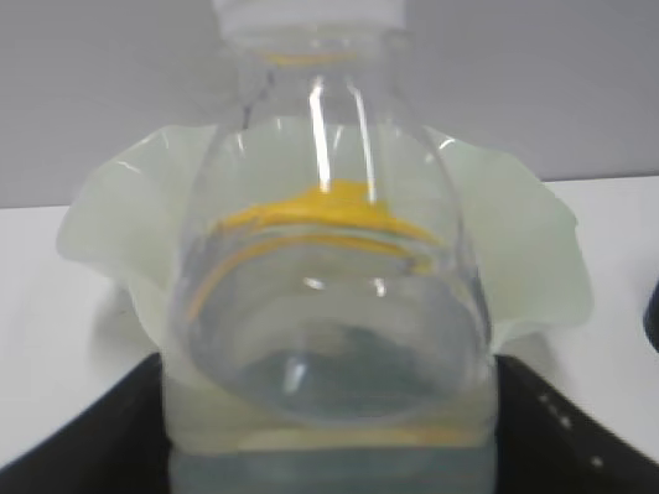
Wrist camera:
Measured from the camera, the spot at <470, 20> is 14 inches away.
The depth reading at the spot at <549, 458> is 4 inches.
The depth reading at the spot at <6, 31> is 12 inches.
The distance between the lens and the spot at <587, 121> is 16 inches.
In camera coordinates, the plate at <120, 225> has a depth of 10 inches.
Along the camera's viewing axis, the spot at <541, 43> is 14 inches out.
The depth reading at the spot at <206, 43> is 13 inches.
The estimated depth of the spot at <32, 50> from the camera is 12 inches.
